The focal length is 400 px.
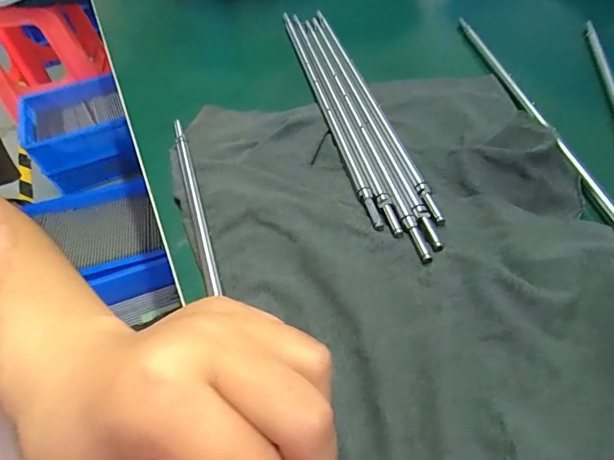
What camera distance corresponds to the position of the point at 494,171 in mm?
214

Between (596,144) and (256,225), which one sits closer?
(256,225)

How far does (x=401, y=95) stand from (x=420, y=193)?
0.356 ft

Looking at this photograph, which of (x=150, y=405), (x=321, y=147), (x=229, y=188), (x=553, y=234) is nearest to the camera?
(x=150, y=405)

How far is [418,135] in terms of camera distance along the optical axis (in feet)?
0.848

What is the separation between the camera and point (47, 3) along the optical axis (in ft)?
3.508

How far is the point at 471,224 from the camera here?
0.205 meters

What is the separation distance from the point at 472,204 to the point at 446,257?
0.041 meters

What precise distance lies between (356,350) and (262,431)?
0.202 feet

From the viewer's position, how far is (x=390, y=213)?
21.1cm

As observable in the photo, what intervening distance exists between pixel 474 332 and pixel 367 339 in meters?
0.047

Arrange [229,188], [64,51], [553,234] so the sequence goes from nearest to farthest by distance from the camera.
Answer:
[553,234] → [229,188] → [64,51]

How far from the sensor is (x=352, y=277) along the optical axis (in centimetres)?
18.9

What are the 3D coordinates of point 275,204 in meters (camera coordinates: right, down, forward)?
(-0.017, -0.014, 0.217)

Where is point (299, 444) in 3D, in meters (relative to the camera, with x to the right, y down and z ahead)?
(-0.002, 0.060, 0.112)

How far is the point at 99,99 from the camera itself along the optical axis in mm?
1213

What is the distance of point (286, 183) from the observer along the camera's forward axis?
22.5cm

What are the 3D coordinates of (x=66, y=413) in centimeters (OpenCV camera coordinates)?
(-7.2, 5.5, 12.5)

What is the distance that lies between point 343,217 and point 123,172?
1.164 m

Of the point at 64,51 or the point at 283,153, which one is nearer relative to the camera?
the point at 283,153

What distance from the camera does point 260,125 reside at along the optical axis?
0.273 metres

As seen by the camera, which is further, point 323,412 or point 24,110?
point 24,110

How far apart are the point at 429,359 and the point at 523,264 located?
69 millimetres
